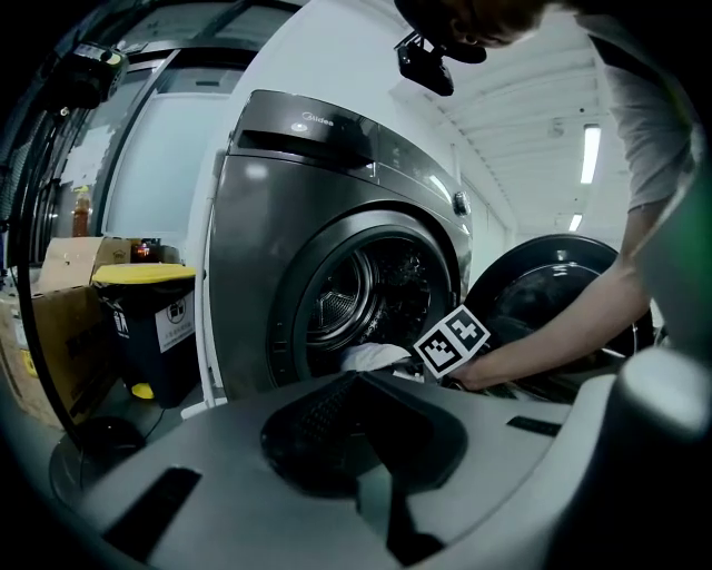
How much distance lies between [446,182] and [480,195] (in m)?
3.259

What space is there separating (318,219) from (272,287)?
0.099 meters

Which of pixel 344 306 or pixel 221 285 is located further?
pixel 344 306

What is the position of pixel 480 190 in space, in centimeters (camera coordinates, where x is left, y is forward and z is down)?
(-220.7, 233.0, -170.9)

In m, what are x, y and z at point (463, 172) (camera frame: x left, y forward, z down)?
(-1.608, 1.957, -1.720)

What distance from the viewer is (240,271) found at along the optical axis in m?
0.165

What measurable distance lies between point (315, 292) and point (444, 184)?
353 mm

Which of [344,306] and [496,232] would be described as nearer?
[344,306]

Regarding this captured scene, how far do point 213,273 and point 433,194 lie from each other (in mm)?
376

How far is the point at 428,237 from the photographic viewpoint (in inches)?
12.53

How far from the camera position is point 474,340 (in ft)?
0.655

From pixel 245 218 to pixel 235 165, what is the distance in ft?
0.218

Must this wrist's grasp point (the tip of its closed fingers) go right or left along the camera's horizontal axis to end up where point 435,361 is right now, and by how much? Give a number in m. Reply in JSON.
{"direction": "right", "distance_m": 0.111}

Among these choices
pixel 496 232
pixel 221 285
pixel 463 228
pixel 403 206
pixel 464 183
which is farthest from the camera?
pixel 496 232

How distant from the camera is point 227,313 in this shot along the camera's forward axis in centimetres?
16.6

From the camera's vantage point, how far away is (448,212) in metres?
0.324

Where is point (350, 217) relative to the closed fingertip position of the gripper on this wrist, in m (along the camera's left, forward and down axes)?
(0.014, 0.113, -0.150)

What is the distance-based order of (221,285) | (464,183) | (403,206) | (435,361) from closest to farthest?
1. (221,285)
2. (435,361)
3. (403,206)
4. (464,183)

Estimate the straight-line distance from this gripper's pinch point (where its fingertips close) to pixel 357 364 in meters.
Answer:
0.349

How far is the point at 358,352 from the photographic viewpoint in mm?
460

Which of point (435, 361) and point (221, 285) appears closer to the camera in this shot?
point (221, 285)

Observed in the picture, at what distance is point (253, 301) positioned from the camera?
176 mm

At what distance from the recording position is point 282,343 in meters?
0.208

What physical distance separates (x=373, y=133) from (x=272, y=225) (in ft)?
0.708

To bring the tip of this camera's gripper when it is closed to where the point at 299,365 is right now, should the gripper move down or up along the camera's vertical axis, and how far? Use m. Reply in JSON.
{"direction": "down", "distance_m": 0.062}

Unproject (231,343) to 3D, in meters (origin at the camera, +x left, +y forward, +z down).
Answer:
(0.150, 0.172, 0.068)

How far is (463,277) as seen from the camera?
40.3 centimetres
